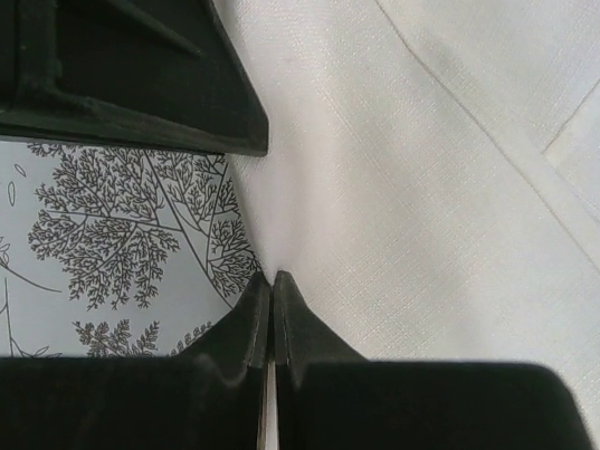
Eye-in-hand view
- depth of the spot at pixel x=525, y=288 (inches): 6.4
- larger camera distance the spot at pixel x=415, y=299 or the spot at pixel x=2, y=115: spot at pixel x=415, y=299
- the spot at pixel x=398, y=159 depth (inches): 6.1
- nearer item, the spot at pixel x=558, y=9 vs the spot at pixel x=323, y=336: spot at pixel x=323, y=336
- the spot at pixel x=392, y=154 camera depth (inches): 6.1
